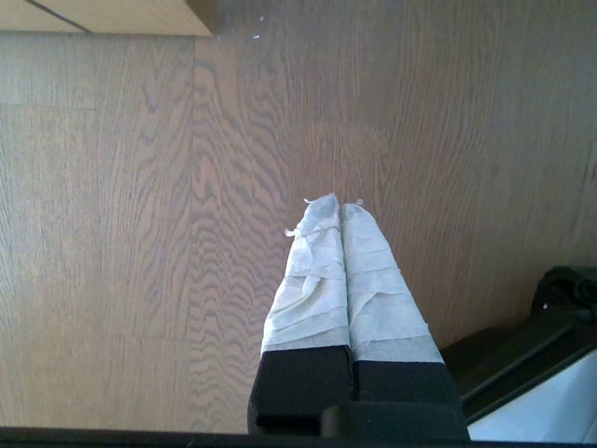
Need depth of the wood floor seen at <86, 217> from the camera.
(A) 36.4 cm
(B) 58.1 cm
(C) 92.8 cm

B

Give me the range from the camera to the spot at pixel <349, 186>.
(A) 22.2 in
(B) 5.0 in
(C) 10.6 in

A

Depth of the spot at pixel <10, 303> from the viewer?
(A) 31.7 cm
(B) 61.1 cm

B

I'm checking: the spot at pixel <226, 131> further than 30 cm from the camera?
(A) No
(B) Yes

B

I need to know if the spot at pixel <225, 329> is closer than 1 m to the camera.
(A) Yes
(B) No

A

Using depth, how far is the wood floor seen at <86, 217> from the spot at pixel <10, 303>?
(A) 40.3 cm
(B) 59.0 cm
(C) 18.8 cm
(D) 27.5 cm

C

